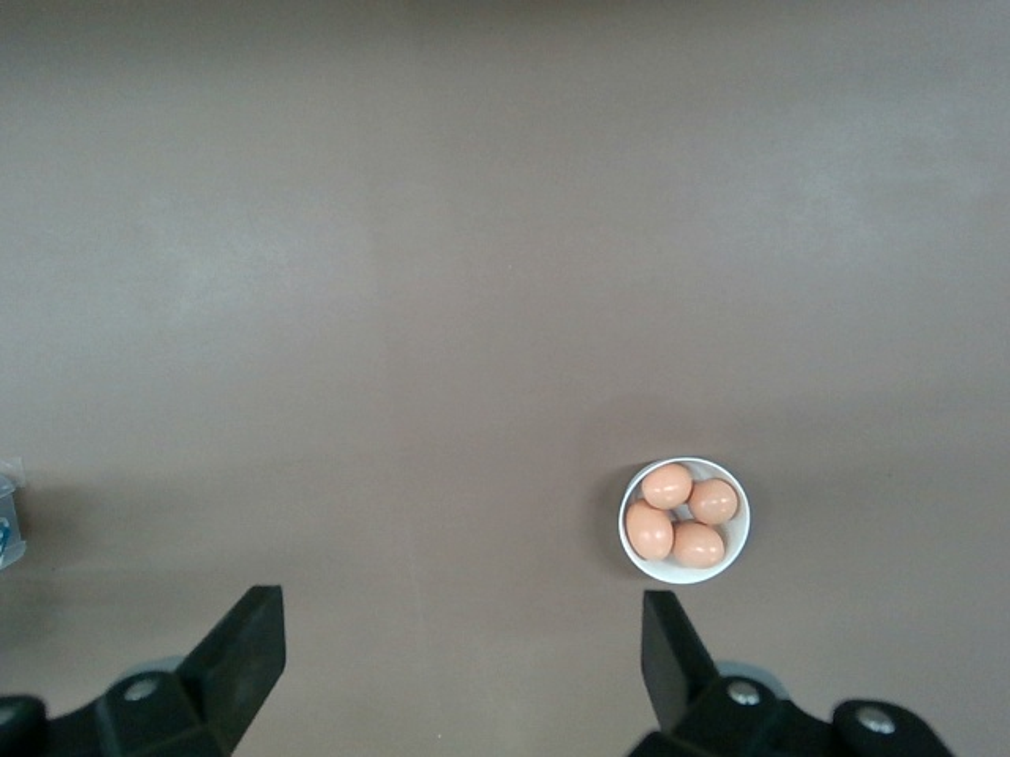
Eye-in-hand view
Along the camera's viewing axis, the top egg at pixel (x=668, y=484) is 54.5 cm out.
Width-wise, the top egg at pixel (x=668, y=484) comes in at 4.6 cm.
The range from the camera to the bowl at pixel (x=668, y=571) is 55.6 cm.
